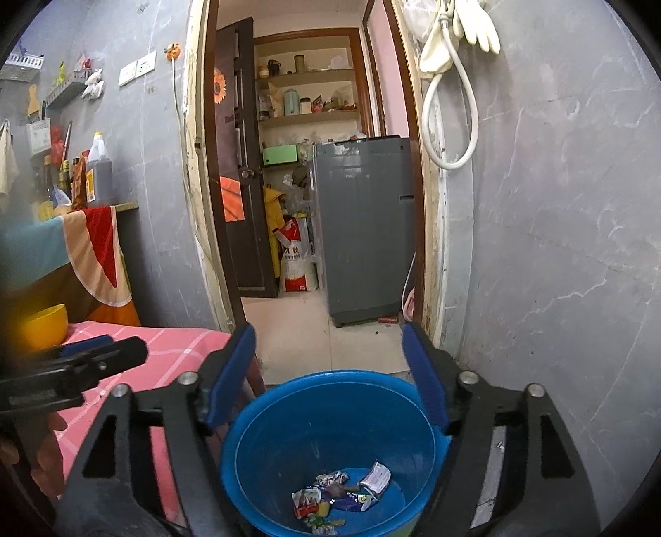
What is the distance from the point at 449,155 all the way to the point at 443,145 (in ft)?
0.109

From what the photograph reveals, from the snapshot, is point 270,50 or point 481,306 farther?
point 270,50

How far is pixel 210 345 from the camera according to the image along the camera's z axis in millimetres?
311

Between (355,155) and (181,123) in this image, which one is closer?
(181,123)

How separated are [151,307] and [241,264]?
0.837 m

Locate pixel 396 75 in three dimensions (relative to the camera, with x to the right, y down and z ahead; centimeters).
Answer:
(39.6, -105.4, 110.6)

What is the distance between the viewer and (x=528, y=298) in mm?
452

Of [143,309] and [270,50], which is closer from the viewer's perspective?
[143,309]

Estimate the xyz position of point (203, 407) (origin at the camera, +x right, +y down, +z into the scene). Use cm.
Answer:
(-4.0, 4.7, 6.5)

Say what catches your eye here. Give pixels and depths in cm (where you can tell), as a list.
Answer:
- crumpled wrappers (343,496)
- round blue plastic bucket (289,417): 33.8 cm

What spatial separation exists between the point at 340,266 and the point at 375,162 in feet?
1.555

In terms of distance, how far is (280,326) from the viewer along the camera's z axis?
1.292 meters

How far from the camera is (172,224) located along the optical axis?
673 mm

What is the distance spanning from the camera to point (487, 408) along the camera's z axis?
0.059 meters

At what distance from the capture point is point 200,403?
0.066m

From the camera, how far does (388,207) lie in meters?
1.059

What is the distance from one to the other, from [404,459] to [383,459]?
73 millimetres

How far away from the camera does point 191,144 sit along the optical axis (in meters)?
0.618
